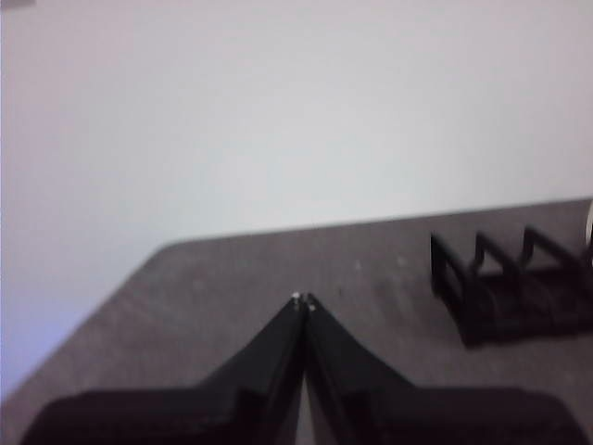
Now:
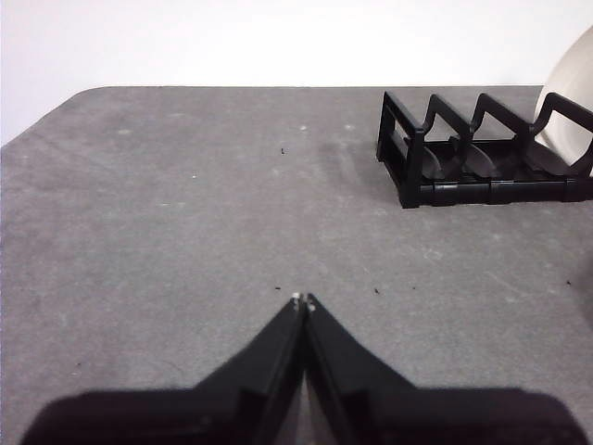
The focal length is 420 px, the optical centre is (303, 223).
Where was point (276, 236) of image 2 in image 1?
hidden
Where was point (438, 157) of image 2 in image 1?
[494, 292]
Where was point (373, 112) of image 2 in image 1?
[424, 244]
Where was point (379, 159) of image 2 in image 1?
[435, 295]
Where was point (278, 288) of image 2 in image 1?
out of view
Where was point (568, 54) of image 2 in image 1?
out of view
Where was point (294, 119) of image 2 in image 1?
[348, 257]
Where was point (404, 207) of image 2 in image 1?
[467, 346]
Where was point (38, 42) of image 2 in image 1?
[128, 211]
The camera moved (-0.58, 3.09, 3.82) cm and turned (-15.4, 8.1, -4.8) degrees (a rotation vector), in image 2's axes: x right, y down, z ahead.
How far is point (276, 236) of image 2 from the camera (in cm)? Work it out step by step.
In image 1: hidden, so can't triangulate
Depth ≈ 36.6 cm
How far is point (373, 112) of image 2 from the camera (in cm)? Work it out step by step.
In image 1: (424, 244)
Lens distortion: small
Without the rotation = (424, 244) rotated by (15.4, -8.1, 4.8) degrees = (366, 138)
Shift in y = 138 − 112 = 26 px
Pixels from centre = 138 − 223 = -85 px
Depth = (focal length × move down − pixels from centre × move ahead) ÷ shift = (420 × 3.09 − (-85) × 3.82) ÷ 26 = (1297.8 − (-324.7)) ÷ 26 = 1622.5 ÷ 26 = 62.4 cm
